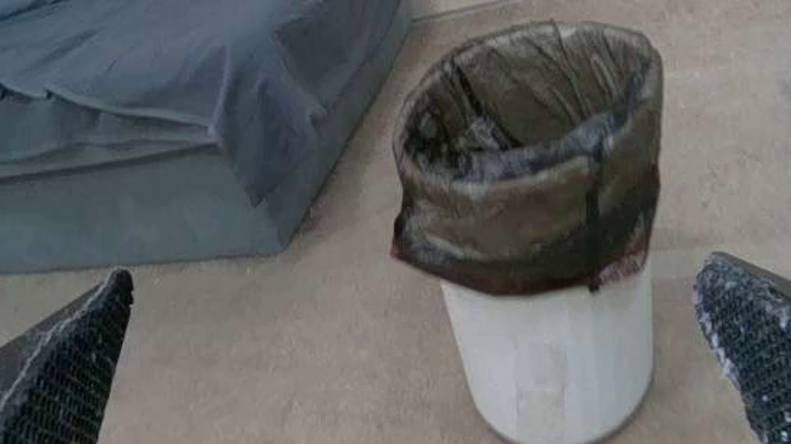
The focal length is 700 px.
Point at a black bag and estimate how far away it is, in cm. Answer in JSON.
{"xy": [505, 105], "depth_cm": 73.5}
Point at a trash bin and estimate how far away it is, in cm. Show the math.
Pixel: (568, 295)
Edges: (394, 231), (649, 238)
Span in pixels = sqrt((649 - 394)**2 + (238 - 231)**2) = 255 px
True span ~ 21.4 cm
Distance from the camera = focal length * true span / span in pixels = 700 * 21.4 / 255 = 58.7 cm
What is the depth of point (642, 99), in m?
0.549
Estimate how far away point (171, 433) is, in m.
0.837
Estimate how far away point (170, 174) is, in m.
1.082
